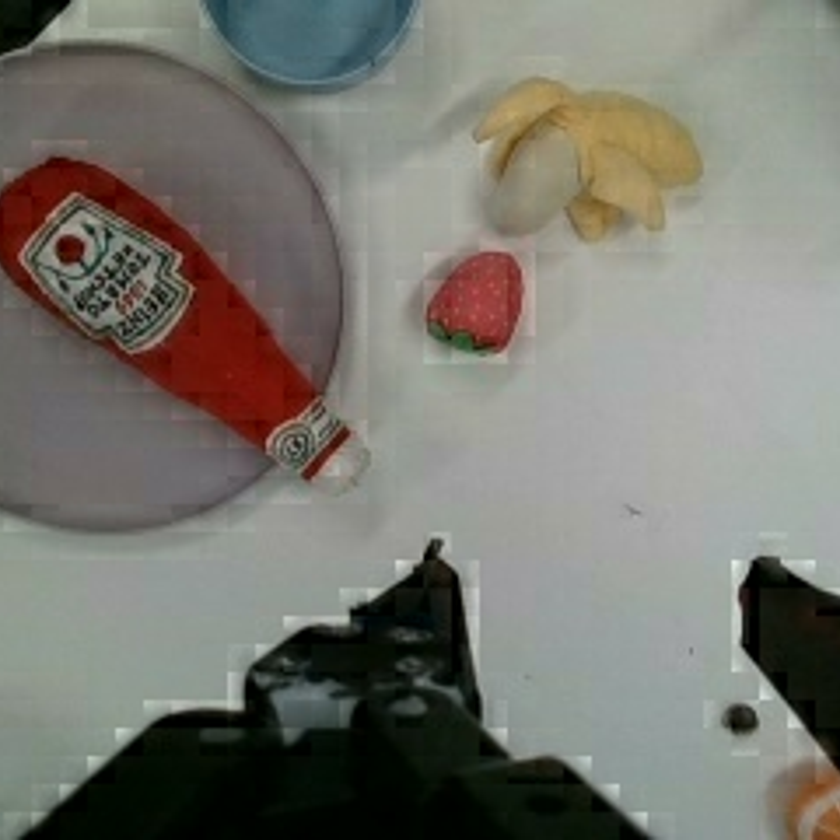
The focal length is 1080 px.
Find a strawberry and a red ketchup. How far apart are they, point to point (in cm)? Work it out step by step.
Strawberry: pixel (477, 302), depth ~ 54.7 cm
Red ketchup: pixel (148, 306), depth ~ 52.1 cm
Offset across the image ~ 16.1 cm
Depth offset = 54.7 - 52.1 = 2.6 cm
Total distance = sqrt(offset across the image**2 + depth offset**2) = sqrt(16.1**2 + 2.6**2) = 16.3 cm
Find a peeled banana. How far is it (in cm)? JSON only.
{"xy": [593, 159], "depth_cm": 54.8}
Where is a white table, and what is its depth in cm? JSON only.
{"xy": [617, 404], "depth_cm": 57.1}
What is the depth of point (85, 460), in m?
0.561
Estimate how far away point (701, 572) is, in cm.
56.7
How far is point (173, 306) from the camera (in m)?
0.522
